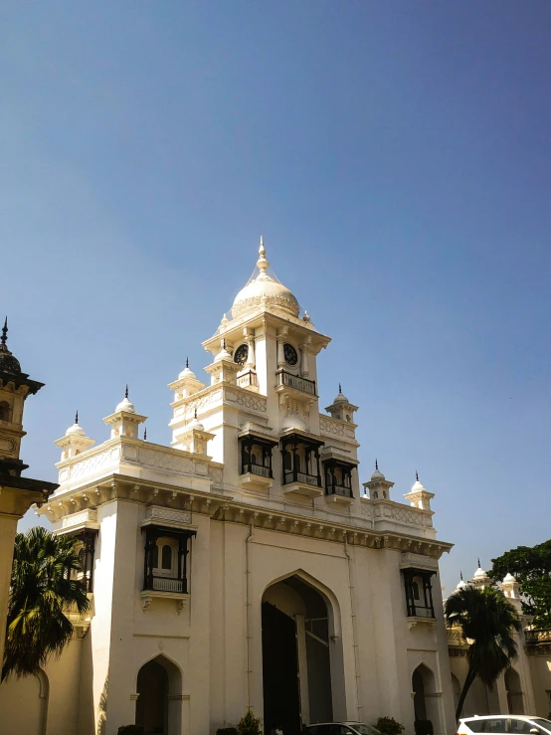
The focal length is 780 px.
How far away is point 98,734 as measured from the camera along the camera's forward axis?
22.4 metres

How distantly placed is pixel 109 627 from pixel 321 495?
38.4 ft

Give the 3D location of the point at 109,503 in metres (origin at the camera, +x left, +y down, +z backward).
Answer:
(5.40, 4.44, -25.34)

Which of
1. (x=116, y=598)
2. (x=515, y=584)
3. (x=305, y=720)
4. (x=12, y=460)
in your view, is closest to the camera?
(x=12, y=460)

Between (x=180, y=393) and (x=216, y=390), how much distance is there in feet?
9.45

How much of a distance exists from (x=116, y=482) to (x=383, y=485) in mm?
14766

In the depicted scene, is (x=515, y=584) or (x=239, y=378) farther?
(x=515, y=584)

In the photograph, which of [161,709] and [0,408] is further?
[161,709]

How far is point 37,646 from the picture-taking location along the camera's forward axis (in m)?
19.8

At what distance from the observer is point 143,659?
2405 cm

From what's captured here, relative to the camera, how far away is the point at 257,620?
91.9 feet

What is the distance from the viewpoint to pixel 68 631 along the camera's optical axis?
67.3 feet

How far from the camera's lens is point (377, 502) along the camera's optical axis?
35.0 meters

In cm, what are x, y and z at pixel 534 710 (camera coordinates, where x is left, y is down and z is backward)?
(-1362, 1804, -4084)

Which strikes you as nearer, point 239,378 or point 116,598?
point 116,598

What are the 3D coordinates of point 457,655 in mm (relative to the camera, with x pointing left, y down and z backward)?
(-8789, 13966, -37625)

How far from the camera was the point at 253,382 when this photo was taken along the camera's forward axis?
3322 centimetres

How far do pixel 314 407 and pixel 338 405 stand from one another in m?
2.20

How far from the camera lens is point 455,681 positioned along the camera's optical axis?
3759 centimetres

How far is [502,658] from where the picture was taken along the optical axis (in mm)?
33438

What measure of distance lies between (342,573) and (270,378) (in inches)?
341

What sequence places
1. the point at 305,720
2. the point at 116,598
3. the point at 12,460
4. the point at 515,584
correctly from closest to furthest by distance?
1. the point at 12,460
2. the point at 116,598
3. the point at 305,720
4. the point at 515,584

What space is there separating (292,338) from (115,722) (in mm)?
17938
